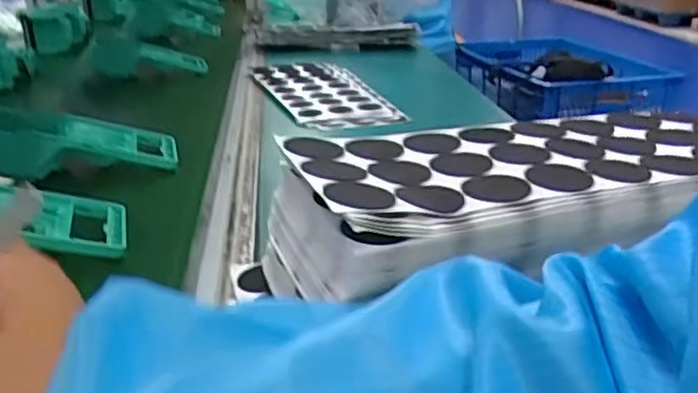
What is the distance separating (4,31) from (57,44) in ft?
0.50

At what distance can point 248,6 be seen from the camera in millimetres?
1429

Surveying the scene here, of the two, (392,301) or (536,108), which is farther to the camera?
(536,108)

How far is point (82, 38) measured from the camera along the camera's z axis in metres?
1.22

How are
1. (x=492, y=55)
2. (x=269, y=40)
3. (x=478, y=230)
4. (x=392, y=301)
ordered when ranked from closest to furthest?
1. (x=392, y=301)
2. (x=478, y=230)
3. (x=269, y=40)
4. (x=492, y=55)

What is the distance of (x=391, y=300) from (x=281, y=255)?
0.421ft

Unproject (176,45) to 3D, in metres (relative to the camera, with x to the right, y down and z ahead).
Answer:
(-0.323, -0.283, 1.252)

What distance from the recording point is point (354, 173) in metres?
0.35

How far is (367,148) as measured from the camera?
0.39m

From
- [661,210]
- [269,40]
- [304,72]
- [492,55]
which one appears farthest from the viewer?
[492,55]

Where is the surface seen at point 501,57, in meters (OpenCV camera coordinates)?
(0.597, -0.544, 2.629)

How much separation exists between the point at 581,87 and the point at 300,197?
1928mm

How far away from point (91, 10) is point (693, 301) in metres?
1.52

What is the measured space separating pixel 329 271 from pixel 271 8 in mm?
1279

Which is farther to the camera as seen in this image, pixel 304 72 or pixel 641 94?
pixel 641 94

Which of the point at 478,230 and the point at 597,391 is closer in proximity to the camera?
the point at 597,391

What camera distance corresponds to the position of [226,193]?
577mm

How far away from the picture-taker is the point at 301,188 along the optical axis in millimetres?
353

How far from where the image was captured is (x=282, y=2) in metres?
1.49

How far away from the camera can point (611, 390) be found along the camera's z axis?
0.22m

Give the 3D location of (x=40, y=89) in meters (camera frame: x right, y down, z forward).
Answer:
(-0.463, -0.161, 1.007)

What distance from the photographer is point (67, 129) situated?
66.6 centimetres

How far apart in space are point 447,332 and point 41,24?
3.744ft
